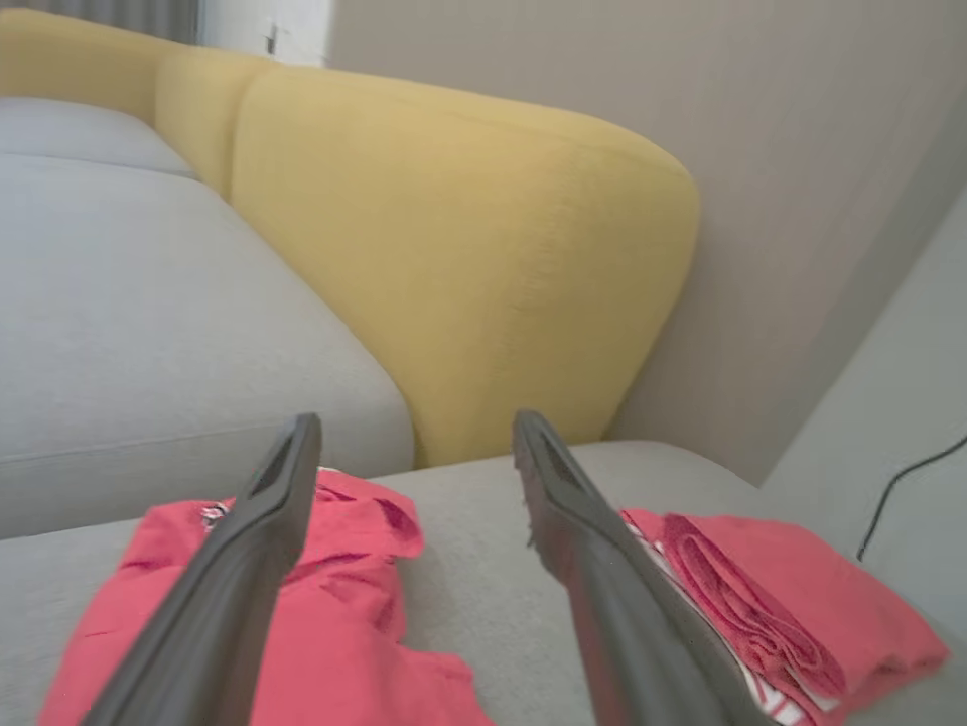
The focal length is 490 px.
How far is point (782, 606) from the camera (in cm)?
29.8
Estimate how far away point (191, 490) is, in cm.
44.0
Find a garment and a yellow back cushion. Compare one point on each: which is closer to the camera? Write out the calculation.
Garment: at (343, 677), depth ≈ 19.2 cm
Yellow back cushion: at (477, 218), depth ≈ 54.3 cm
Depths: 19.2 < 54.3
Closer: garment
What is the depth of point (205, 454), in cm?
44.6
